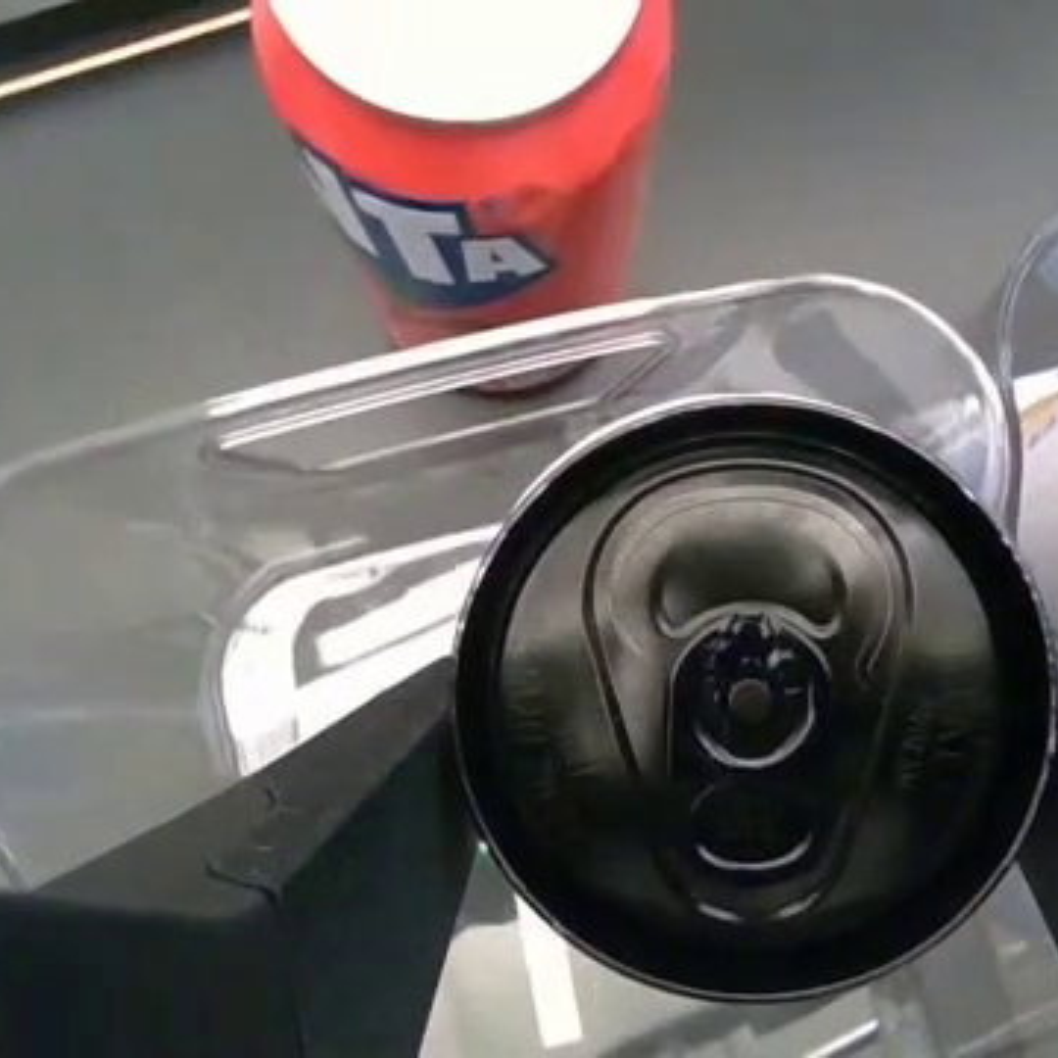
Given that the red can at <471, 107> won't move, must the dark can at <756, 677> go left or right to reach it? Left
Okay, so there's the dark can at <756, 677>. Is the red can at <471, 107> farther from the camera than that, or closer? Farther
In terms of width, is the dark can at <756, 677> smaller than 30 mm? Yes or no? No
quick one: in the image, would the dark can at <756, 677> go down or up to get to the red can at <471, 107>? Up
